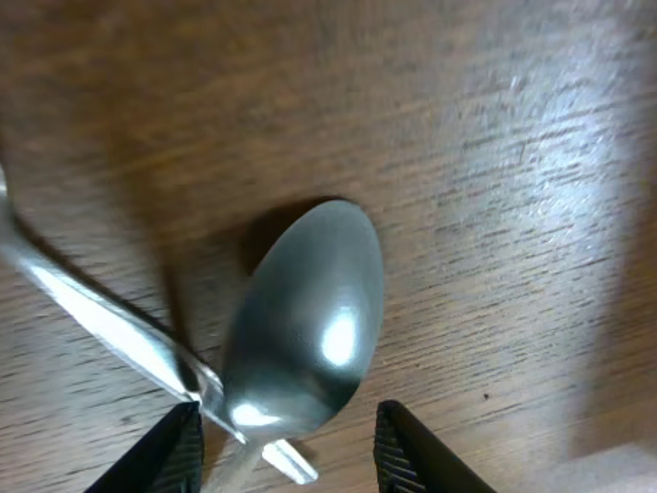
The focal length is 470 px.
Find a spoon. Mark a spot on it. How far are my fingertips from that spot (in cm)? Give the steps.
Where the fingertips would meet: at (288, 426), depth: about 9.5 cm
Spoon: at (306, 330), depth: about 7.9 cm
Forward = object depth - fingertip depth = 7.9 - 9.5 = -1.6 cm
Right of the fingertips: about 0.3 cm
Down from the fingertips: about -2.2 cm
Distance = sqrt(forward^2 + right^2 + down^2) = sqrt((-1.6)^2 + 0.3^2 + (-2.2)^2) = 2.7 cm
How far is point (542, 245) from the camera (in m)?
0.09
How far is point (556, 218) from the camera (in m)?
0.09
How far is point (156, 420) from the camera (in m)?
0.10
